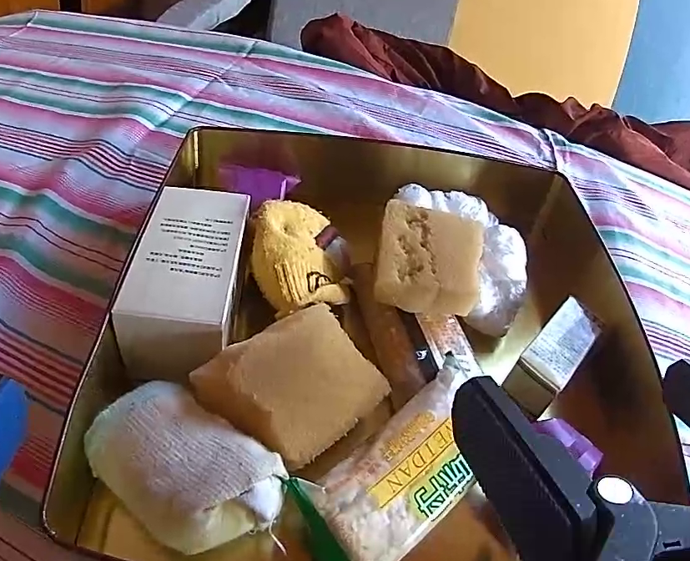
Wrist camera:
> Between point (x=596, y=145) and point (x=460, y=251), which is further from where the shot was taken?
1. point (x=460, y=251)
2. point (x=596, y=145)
2
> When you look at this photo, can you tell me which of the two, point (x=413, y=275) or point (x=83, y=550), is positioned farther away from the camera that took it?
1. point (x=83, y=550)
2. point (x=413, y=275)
2
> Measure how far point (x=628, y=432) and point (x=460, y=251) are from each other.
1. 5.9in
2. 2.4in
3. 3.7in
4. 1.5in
1
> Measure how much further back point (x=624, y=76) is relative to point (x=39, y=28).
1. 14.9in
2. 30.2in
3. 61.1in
1
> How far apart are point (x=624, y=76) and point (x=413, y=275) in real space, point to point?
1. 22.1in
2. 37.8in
2
